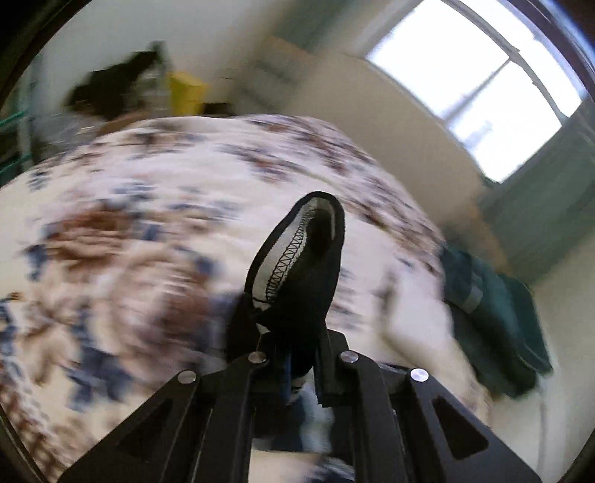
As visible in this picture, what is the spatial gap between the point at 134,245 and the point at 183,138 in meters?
0.292

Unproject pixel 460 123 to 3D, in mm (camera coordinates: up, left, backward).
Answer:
(819, -1043, -1004)

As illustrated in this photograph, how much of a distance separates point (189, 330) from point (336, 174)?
644mm

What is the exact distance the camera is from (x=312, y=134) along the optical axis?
2.721 feet

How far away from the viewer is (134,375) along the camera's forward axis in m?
0.169

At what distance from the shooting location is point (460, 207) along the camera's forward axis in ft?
3.842

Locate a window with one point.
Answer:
(475, 81)

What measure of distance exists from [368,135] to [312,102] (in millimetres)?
439

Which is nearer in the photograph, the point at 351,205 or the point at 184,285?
the point at 184,285

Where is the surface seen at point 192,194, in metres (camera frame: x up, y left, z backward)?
(0.093, 0.172, -0.337)

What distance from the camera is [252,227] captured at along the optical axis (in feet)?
1.226

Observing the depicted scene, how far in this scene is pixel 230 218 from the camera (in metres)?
0.363

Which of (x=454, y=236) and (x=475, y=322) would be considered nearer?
(x=475, y=322)

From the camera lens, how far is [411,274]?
0.631 m

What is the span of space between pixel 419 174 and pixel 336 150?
702mm

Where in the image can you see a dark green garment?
(494, 308)

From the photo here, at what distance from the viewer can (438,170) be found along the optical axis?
1.144 meters

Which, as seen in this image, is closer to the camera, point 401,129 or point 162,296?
point 162,296

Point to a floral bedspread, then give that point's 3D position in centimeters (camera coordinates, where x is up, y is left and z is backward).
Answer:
(148, 193), at (9.1, 23.5, -29.5)

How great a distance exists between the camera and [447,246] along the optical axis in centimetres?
104.7
